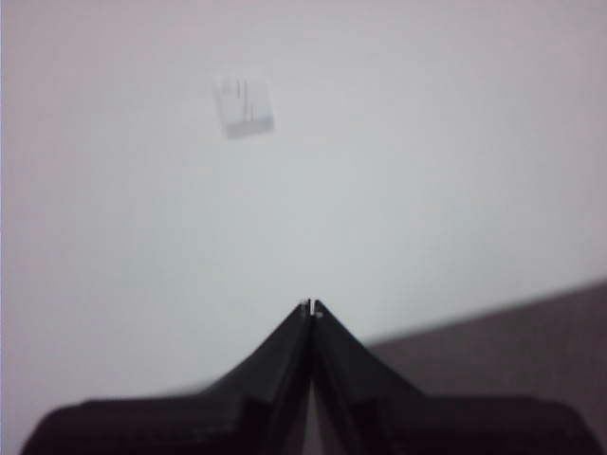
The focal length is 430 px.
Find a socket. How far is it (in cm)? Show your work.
Pixel: (244, 105)
Opposite edges: (238, 79), (249, 135)
Span in the image = sqrt((249 - 238)^2 + (135 - 79)^2) = 57 px
Physical span ≈ 9.5 cm
Distance = focal length * physical span / span in the image = 430 * 9.5 / 57 = 71.7 cm
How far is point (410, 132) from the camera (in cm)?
81.6
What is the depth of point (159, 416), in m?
0.055
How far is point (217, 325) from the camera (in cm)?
80.4
